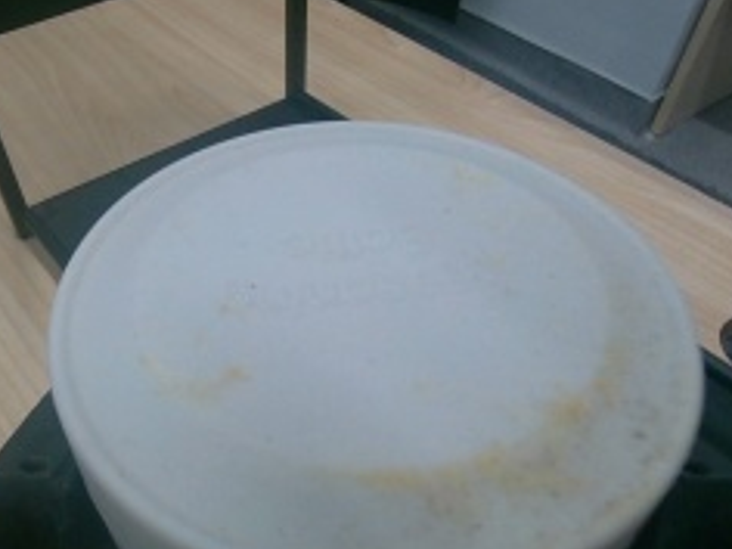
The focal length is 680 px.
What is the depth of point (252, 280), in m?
0.070
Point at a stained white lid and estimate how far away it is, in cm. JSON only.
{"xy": [373, 355], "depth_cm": 6.4}
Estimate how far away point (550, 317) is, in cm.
6.7
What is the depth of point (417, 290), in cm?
6.9
